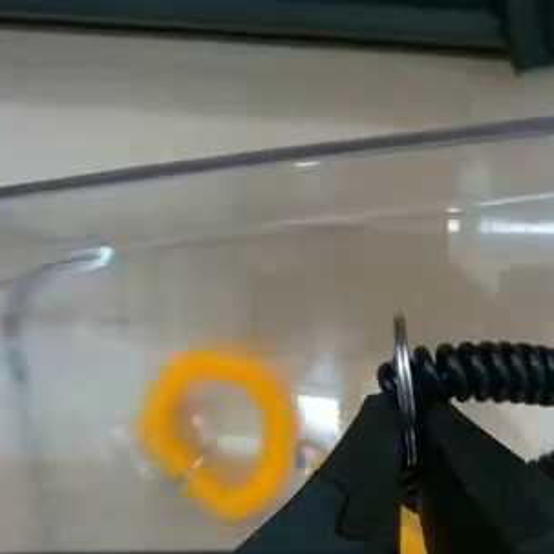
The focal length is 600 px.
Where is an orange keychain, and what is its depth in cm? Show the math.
Location: (227, 500)
Endpoints: (161, 371), (285, 480)
Span in the image = √((285 − 161)² + (480 − 371)²) = 165 px
Physical span ≈ 5.6 cm
Distance from the camera = focal length × physical span ÷ span in the image = 600 × 5.6 ÷ 165 = 20.4 cm
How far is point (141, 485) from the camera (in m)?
0.21
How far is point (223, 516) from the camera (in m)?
0.21
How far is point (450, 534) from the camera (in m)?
0.08
